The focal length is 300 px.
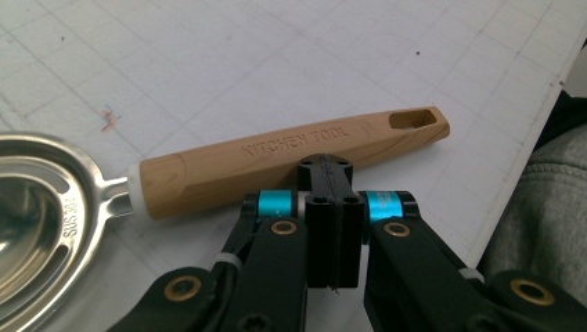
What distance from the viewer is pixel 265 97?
13.6 cm

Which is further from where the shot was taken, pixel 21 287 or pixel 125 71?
pixel 125 71

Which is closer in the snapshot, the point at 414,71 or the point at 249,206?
the point at 249,206

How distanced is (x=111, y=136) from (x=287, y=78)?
0.259ft

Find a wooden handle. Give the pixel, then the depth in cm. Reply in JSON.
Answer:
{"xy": [291, 161], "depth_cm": 9.3}

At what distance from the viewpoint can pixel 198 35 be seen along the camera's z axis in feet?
0.487

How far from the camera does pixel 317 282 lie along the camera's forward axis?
0.076 m

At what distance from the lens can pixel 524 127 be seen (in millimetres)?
145

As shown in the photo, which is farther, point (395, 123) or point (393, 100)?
point (393, 100)

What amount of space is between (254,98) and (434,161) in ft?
0.274

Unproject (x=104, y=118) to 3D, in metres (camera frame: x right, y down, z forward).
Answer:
(-0.077, -0.020, 0.122)

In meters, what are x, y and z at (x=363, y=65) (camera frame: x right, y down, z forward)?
(0.035, -0.051, 0.151)

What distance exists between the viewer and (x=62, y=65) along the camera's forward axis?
0.432 ft

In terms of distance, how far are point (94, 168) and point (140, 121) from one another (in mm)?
26

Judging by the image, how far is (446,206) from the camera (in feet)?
0.398

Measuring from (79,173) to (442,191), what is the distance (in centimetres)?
14.0

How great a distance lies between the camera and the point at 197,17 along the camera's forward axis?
0.154m

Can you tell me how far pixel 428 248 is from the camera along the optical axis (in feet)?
0.199
